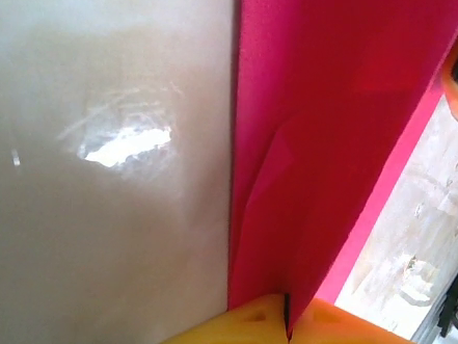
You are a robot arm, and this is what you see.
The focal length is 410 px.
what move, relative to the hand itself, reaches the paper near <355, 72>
The paper near <355, 72> is 0.9 cm to the right, 5.9 cm up and 1.2 cm back.
